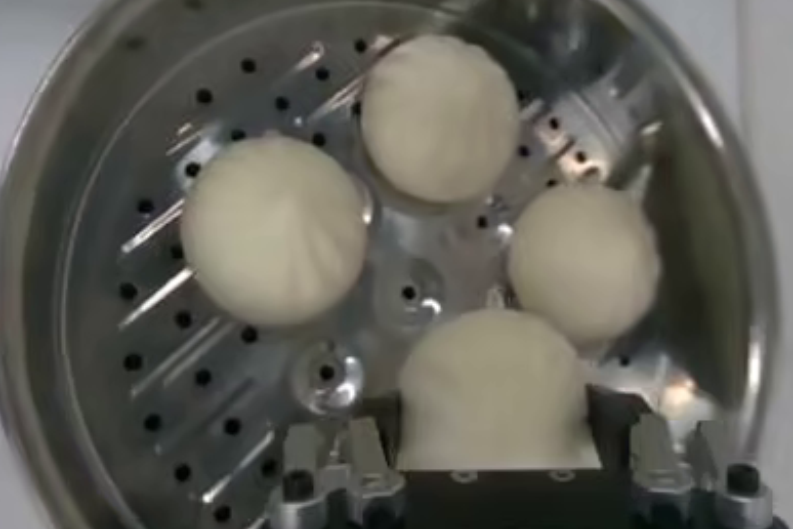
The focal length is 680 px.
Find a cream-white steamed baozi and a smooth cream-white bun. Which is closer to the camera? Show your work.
Cream-white steamed baozi: pixel (580, 261), depth ≈ 29.1 cm
Smooth cream-white bun: pixel (271, 230), depth ≈ 25.1 cm
Comparison: 25.1 < 29.1
Closer: smooth cream-white bun
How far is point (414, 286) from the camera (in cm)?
30.2
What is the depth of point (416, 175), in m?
0.288
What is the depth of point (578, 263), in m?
0.291
